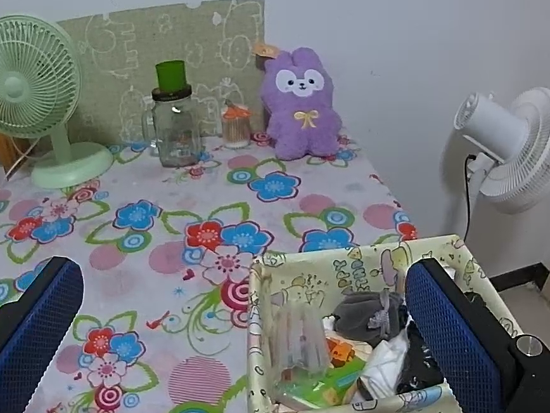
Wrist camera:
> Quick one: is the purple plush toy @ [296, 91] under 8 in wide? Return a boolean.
true
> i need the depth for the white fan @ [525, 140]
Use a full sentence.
The picture puts the white fan @ [525, 140] at a depth of 25.8 in.
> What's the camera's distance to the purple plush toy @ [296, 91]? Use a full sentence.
From where the picture was taken, the purple plush toy @ [296, 91] is about 27.6 in away.
